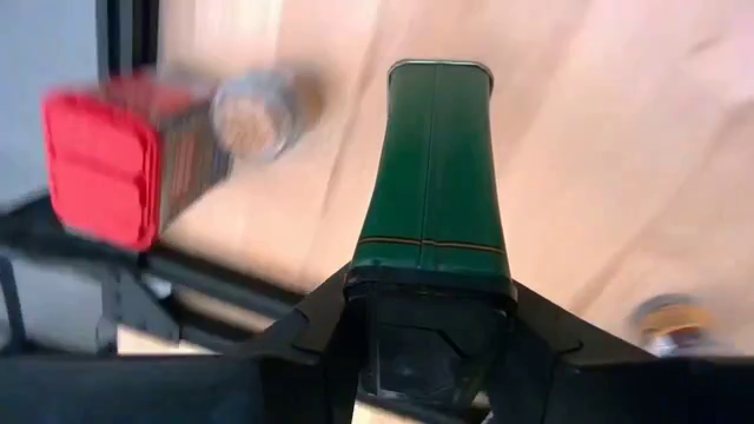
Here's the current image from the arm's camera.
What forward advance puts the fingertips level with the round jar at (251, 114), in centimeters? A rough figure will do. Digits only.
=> 6
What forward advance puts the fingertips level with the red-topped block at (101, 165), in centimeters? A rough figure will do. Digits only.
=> 5
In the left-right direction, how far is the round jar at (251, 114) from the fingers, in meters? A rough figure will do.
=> left: 0.06
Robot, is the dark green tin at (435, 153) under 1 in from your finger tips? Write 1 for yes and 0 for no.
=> 0
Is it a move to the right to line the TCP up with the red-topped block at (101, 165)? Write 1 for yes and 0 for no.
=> 0
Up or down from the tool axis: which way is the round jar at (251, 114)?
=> up
